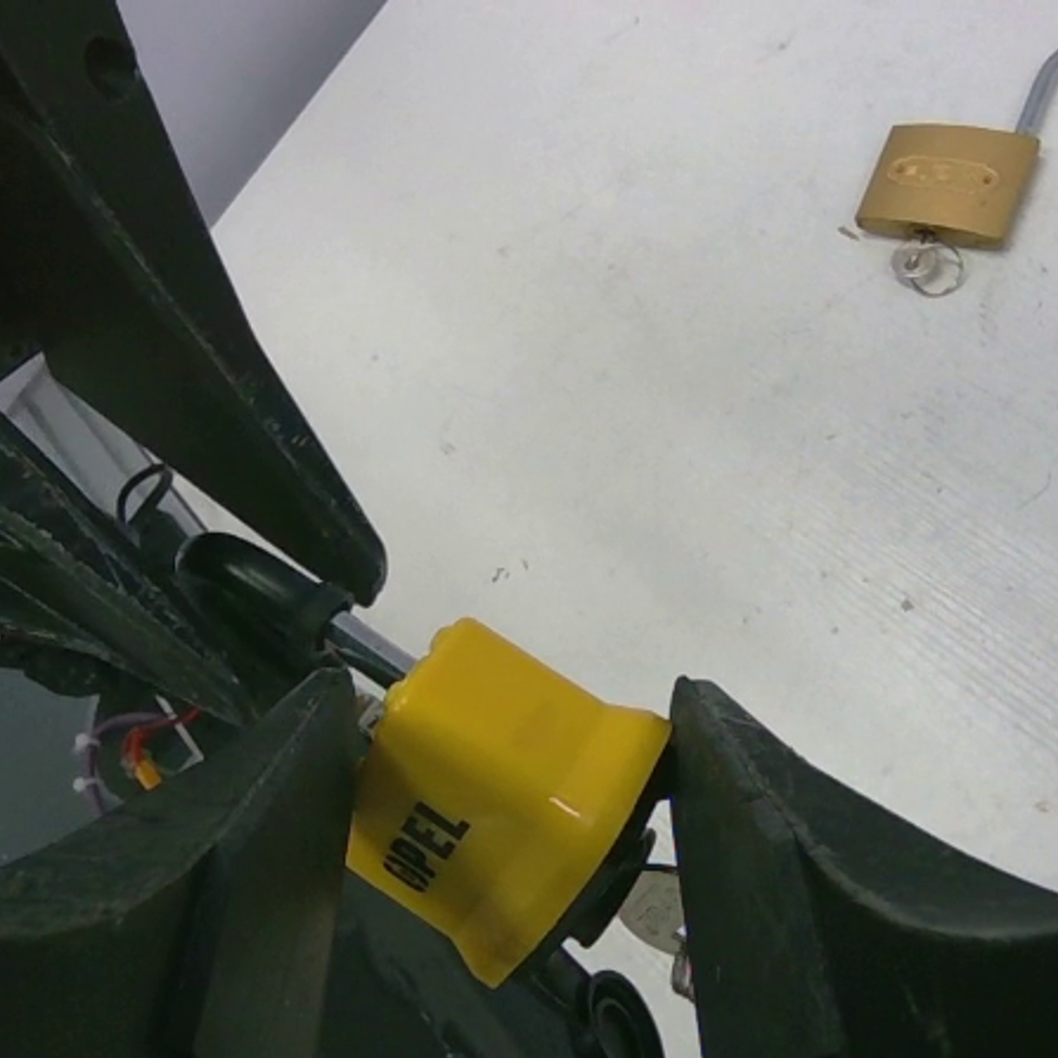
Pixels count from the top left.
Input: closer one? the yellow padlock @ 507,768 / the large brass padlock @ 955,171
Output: The yellow padlock.
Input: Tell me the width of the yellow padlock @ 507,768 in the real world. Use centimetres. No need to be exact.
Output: Approx. 3 centimeters.
